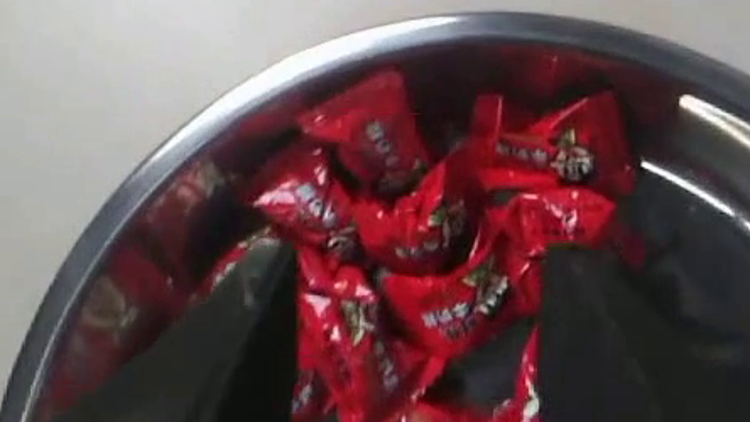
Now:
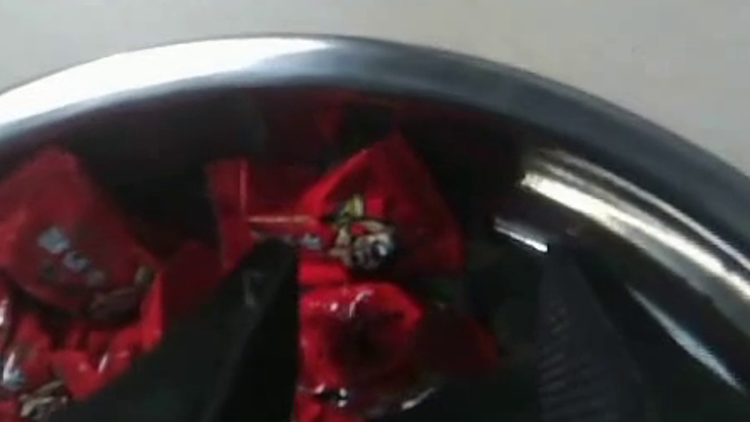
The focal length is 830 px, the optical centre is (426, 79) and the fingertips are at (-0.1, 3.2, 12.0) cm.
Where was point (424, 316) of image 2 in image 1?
[615, 210]
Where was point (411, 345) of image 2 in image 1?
[600, 231]
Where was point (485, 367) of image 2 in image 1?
[637, 260]
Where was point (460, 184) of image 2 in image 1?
[637, 133]
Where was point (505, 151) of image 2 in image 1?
[673, 113]
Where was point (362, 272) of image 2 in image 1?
[569, 182]
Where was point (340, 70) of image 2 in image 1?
[579, 40]
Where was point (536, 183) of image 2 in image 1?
[688, 138]
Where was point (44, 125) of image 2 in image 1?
[388, 52]
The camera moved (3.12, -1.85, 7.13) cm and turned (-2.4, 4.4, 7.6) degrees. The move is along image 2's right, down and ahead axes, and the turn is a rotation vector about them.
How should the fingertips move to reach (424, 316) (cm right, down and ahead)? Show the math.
Match in image 1: (615, 210)
Lens distortion: small
Corrected for the turn = (615, 210) rotated by (2.4, -4.4, -7.6) degrees = (561, 152)
Shift in y = 152 - 316 = -164 px
Pixels from centre = 152 - 79 = 73 px
Depth = (focal length · move down - pixels from centre · move ahead) / shift = (830 · (-1.85) - 73 · 7.13) / (-164) = (-1535.5 - 520.49) / (-164) = -2055.99 / (-164) = 12.5 cm
Right of the camera = (x - centre x) · depth / focal length = (424 - 426) · 12.5 / 830 = 0.0 cm
Down from the camera = (y - centre y) · depth / focal length = (316 - 79) · 12.5 / 830 = 3.6 cm
From the fingertips = (right, down, depth) - fingertips = (0.0, 3.6, 12.5) - (-0.1, 3.2, 12.0) = (0.1, 0.4, 0.5) cm
Would the fingertips close on that exact spot? yes
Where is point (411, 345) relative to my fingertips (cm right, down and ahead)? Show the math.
Match in image 1: (600, 231)
Lens distortion: small
Corrected for the turn = (600, 231) rotated by (2.4, -4.4, -7.6) degrees = (550, 174)
Shift in y = 174 - 345 = -171 px
Pixels from centre = 174 - 79 = 95 px
Depth = (focal length · move down - pixels from centre · move ahead) / shift = (830 · (-1.85) - 95 · 7.13) / (-171) = (-1535.5 - 677.35) / (-171) = -2212.85 / (-171) = 12.9 cm
Right of the camera = (x - centre x) · depth / focal length = (411 - 426) · 12.9 / 830 = -0.2 cm
Down from the camera = (y - centre y) · depth / focal length = (345 - 79) · 12.9 / 830 = 4.1 cm
From the fingertips = (right, down, depth) - fingertips = (-0.2, 4.1, 12.9) - (-0.1, 3.2, 12.0) = (-0.1, 0.9, 0.9) cm
Would the fingertips close on that exact spot? maybe
